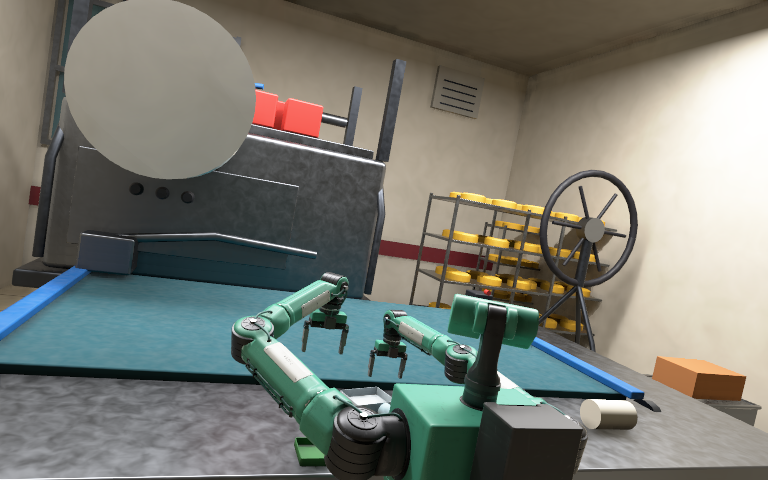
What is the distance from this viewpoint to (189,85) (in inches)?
99.10

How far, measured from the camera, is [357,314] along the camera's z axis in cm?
316.5

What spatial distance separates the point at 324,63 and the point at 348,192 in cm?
362.4

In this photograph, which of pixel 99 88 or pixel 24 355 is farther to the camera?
pixel 99 88

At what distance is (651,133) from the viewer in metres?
5.23

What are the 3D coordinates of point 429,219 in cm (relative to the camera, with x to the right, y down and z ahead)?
(68.8, -31.0, 732.4)

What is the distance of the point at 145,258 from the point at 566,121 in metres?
5.55

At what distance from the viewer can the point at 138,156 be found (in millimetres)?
2483

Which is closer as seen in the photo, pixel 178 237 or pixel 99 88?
pixel 99 88

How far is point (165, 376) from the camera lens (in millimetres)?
1763

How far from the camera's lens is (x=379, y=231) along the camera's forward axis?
3.57 meters

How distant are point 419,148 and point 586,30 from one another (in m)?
2.62

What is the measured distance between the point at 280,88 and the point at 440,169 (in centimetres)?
256.4

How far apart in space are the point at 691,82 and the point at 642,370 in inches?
115.90

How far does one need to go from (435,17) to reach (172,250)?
443.3 centimetres

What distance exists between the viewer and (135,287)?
111.70 inches

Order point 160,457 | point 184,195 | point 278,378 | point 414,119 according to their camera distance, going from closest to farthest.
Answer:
point 278,378 → point 160,457 → point 184,195 → point 414,119

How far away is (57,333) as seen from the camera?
6.320 ft

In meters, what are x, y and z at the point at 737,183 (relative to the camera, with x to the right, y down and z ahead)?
(3.130, -0.500, 4.288)

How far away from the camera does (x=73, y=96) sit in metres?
2.36

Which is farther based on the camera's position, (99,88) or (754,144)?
(754,144)

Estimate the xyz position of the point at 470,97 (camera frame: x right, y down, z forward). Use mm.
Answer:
(1284, -2116, 7191)

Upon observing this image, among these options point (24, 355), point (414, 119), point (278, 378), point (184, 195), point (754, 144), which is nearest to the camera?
point (278, 378)
